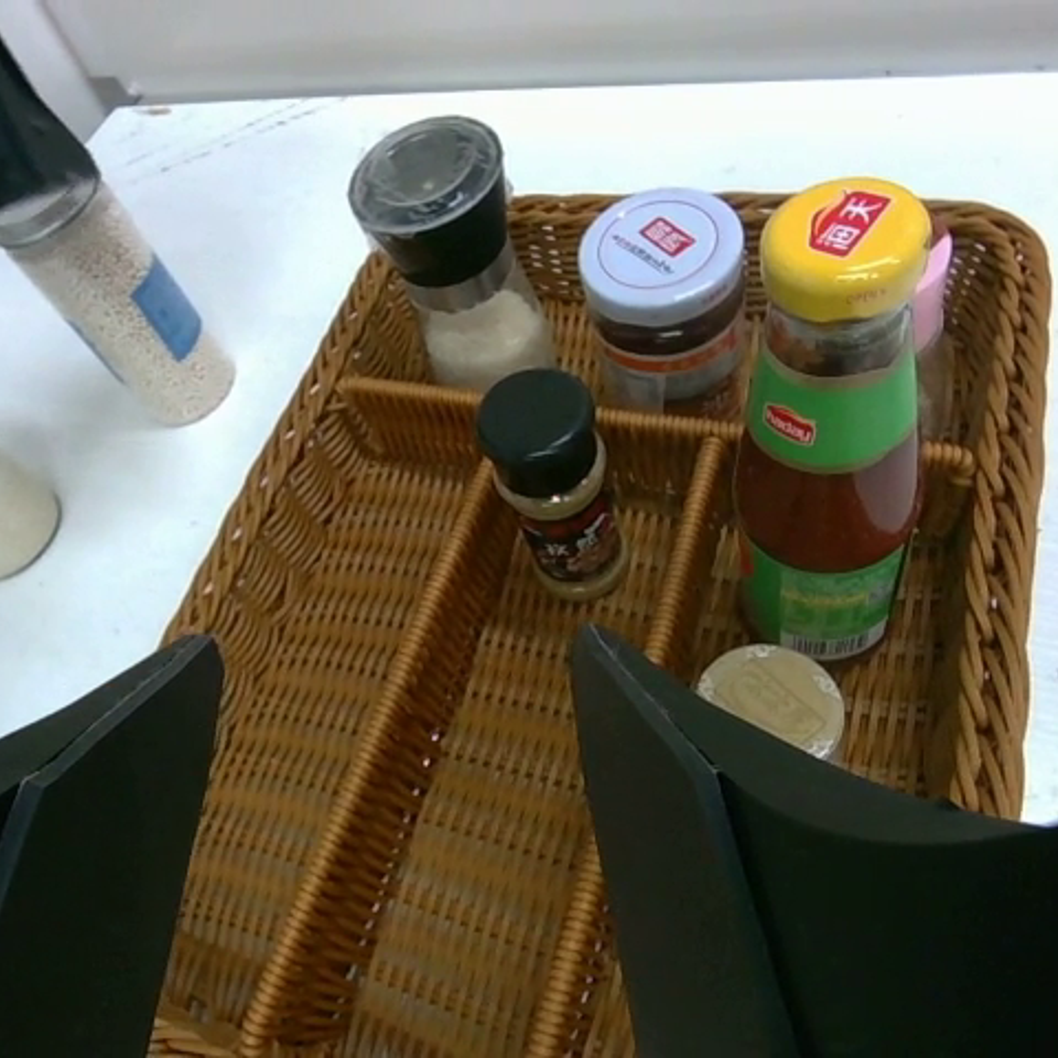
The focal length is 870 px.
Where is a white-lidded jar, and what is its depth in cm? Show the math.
Position in the image: (666, 252)
Opposite edges: (588, 305), (742, 302)
Size in the image = sqrt((742 - 588)**2 + (305 - 302)**2) = 154 px
Actual size ~ 5.8 cm
Distance = focal length * actual size / size in the image = 870 * 5.8 / 154 = 32.8 cm
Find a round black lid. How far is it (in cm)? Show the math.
Position in the image: (538, 441)
Opposite edges: (537, 369), (537, 497)
Size in the image = 497 - 369 = 128 px
Actual size ~ 4.3 cm
Distance = focal length * actual size / size in the image = 870 * 4.3 / 128 = 29.2 cm
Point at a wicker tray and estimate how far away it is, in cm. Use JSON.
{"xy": [397, 893], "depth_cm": 32.3}
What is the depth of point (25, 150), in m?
0.313
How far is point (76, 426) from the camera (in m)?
0.541
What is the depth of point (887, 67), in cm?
52.0
